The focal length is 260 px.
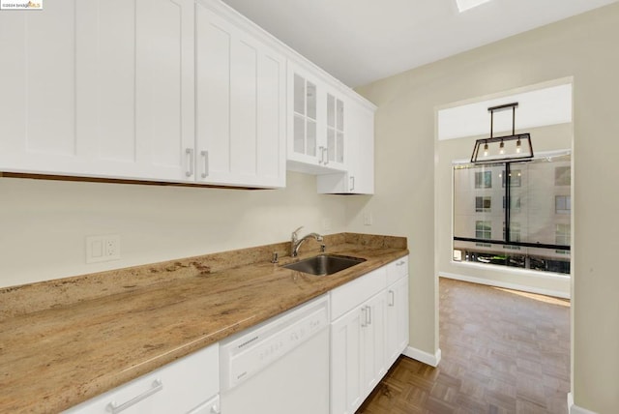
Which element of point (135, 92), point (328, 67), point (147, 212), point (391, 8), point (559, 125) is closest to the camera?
point (135, 92)

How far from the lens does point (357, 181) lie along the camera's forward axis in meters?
2.31

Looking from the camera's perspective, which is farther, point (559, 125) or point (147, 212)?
point (559, 125)

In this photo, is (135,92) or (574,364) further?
(574,364)

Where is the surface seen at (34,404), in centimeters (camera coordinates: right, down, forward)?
(-56, 40, 53)

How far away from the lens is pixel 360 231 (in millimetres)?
2668

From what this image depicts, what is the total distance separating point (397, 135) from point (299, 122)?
1115 millimetres

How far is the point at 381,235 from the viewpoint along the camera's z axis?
2.52 m

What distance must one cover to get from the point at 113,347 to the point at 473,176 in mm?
5161

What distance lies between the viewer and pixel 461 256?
471cm

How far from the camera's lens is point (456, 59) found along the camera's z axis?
212 centimetres

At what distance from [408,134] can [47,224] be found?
8.00 ft

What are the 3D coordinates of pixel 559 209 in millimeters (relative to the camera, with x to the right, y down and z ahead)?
(3668, 35, 3854)

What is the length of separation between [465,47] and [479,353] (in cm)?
259

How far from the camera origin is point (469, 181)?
457cm

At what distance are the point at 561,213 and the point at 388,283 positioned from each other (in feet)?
11.8

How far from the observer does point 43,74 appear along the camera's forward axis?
0.80 metres

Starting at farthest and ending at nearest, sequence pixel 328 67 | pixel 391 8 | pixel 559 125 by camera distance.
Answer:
1. pixel 559 125
2. pixel 328 67
3. pixel 391 8

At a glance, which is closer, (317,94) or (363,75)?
(317,94)

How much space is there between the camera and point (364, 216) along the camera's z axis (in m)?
2.64

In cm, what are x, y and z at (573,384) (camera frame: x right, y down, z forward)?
(167, 113, 167)

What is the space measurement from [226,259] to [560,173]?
4793 millimetres

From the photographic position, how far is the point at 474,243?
459 cm
